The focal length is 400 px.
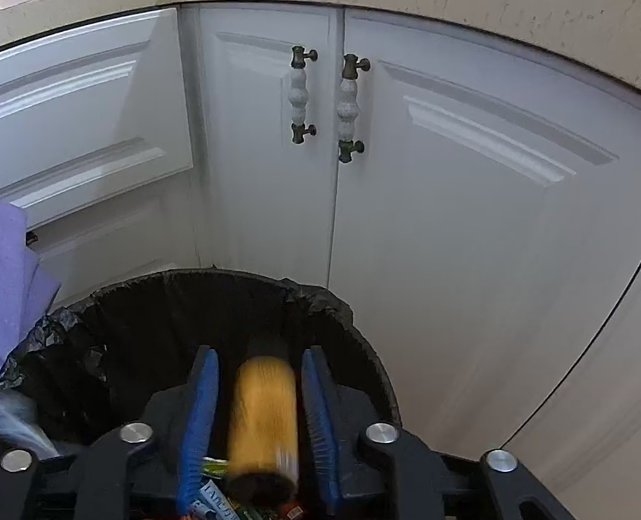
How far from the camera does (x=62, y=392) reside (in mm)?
248

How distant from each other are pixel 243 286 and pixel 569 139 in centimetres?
27.3

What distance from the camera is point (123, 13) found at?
0.490 m

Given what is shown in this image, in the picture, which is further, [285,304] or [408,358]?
[408,358]

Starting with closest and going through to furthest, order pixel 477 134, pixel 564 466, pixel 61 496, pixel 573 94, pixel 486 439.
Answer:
1. pixel 61 496
2. pixel 573 94
3. pixel 477 134
4. pixel 564 466
5. pixel 486 439

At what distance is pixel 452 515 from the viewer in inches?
2.69

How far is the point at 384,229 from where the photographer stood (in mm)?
443

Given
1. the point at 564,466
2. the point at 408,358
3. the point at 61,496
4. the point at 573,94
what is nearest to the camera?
the point at 61,496

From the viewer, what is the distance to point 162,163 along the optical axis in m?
0.663

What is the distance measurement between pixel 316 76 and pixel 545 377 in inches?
15.58

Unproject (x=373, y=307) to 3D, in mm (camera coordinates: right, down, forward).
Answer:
(70, 61, 511)

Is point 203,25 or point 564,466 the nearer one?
point 564,466

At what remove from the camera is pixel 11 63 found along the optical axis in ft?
1.261

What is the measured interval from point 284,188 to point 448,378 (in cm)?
33.9

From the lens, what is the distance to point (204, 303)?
306mm

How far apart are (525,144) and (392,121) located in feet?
0.458

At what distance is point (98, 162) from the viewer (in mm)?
572

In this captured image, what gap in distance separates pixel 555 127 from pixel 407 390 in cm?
39.2

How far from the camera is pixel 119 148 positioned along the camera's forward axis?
588 millimetres

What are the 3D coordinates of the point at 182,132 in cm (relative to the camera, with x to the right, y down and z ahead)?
(-24.3, -23.1, 65.6)

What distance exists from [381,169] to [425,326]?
0.607 ft

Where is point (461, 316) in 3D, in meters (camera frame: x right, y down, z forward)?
(0.150, 0.059, 0.398)

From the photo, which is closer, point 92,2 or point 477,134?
point 477,134
